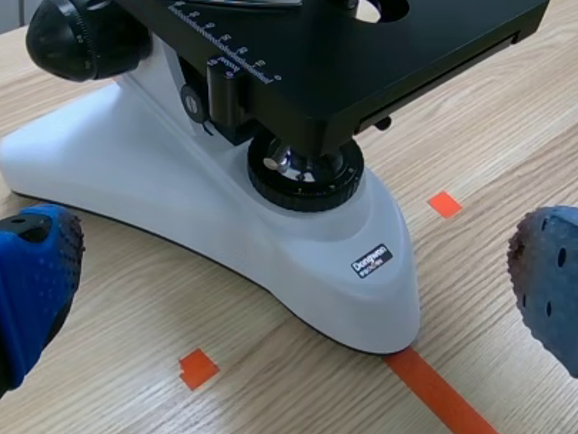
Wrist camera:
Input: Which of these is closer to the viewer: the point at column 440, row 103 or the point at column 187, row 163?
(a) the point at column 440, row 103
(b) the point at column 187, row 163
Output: b
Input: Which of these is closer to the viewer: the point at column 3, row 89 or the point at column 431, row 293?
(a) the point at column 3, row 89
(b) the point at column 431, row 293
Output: b
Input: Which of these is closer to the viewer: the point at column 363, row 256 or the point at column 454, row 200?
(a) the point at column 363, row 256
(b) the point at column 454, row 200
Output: a
